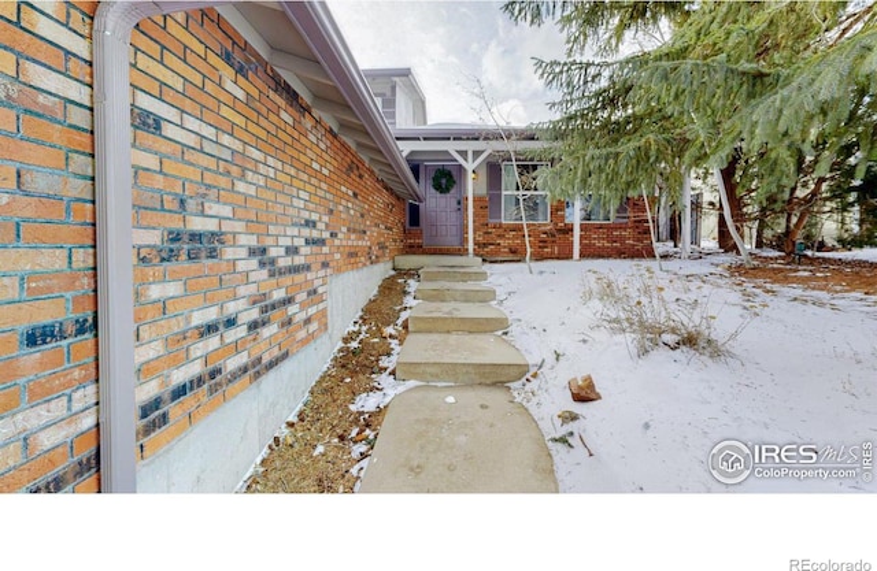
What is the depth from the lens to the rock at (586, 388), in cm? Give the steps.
Edge pixels: (570, 393), (596, 386)
Actual size across the line of sight ≈ 18.9 cm
Size in pixels = √((596 - 570)² + (393 - 386)²) = 27 px
Focal length ≈ 340 px
Depth = focal length · actual size / size in pixels = 340 · 18.9 / 27 = 238.0 cm
